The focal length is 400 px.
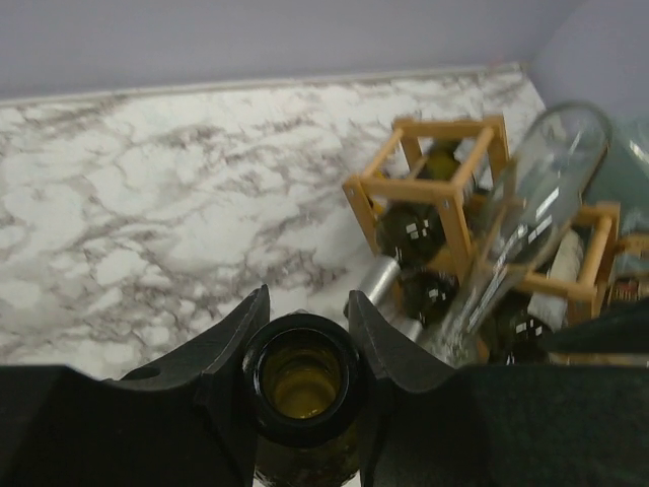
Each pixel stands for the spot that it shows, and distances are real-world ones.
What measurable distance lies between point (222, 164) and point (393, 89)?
35.6 cm

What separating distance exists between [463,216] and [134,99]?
0.487 metres

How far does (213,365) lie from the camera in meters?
0.079

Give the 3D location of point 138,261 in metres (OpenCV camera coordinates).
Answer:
(-0.232, 0.016, 0.485)

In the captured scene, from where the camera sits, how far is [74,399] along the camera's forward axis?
0.118 feet

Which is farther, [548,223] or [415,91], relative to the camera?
[415,91]

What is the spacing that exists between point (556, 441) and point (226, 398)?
0.200 feet

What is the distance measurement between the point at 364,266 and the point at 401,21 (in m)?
0.406

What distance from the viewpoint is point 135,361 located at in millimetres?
443

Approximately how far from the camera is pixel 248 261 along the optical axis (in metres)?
0.524

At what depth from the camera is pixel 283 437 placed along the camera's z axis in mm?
95

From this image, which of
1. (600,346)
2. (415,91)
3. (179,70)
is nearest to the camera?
(600,346)

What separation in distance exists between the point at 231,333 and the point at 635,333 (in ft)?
0.653

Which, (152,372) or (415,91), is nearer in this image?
(152,372)

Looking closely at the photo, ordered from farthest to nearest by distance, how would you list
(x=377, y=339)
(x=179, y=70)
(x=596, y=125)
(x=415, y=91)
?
(x=415, y=91)
(x=179, y=70)
(x=596, y=125)
(x=377, y=339)

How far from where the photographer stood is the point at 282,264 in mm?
535

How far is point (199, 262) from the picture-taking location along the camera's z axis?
0.505m

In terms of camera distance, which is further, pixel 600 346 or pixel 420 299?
pixel 420 299

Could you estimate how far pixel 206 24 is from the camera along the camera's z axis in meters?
0.527

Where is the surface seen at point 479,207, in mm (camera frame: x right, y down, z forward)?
(151, -41, 395)

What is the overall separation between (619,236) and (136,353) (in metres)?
0.549

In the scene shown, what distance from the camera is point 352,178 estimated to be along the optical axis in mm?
420

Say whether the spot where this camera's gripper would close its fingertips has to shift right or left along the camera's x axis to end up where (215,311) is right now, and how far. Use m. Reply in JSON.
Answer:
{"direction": "left", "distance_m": 0.131}

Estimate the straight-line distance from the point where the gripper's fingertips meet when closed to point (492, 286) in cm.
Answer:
25.1

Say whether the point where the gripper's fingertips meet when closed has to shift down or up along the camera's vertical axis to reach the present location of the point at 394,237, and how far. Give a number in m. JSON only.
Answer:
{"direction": "up", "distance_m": 0.029}

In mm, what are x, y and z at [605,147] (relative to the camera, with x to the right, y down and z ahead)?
(272, -99, 384)

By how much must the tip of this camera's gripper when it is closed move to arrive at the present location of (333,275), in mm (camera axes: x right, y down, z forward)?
(14, 18, 401)
